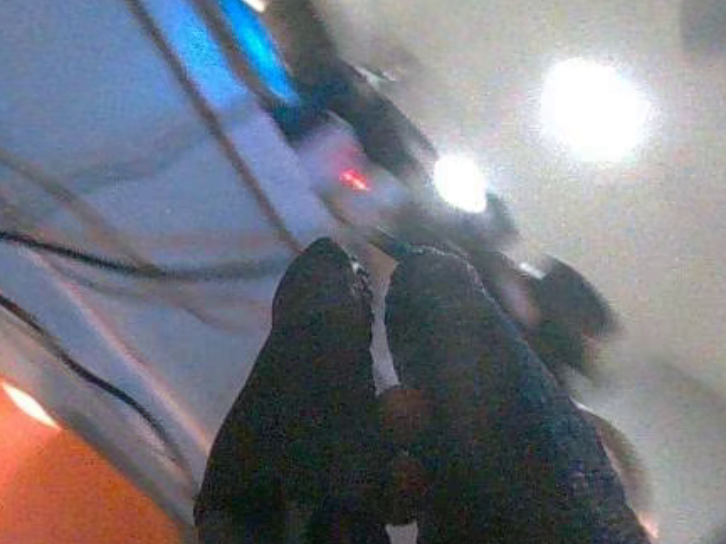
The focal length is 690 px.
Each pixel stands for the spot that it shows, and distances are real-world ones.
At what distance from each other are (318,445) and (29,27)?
0.43 meters

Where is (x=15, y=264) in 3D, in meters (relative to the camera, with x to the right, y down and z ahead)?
(-0.238, -0.005, 0.451)

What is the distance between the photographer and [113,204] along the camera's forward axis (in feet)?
1.51

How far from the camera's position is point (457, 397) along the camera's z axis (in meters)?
0.07

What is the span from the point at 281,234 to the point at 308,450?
0.46m

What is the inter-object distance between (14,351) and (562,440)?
1.435 feet

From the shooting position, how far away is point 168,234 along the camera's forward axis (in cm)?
48.4

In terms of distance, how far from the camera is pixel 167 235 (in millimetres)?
484

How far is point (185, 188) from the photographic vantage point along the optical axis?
1.561 ft

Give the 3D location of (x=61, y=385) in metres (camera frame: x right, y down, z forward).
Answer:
(-0.209, 0.079, 0.462)

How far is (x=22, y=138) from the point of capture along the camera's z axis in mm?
424

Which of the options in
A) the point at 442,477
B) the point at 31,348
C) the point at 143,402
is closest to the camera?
the point at 442,477

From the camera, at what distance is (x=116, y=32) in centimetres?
42.1

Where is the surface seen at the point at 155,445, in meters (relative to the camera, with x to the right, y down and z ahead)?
(-0.169, 0.141, 0.551)

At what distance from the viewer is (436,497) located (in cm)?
6.7

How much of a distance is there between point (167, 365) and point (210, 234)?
122mm

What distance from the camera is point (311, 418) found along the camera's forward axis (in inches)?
2.58

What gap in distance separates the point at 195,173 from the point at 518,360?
43.2 cm

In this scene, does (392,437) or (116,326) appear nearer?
(392,437)

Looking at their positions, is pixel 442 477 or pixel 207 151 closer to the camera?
pixel 442 477

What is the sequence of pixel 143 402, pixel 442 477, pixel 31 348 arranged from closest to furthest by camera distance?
pixel 442 477
pixel 31 348
pixel 143 402

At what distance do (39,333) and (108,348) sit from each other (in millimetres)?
59
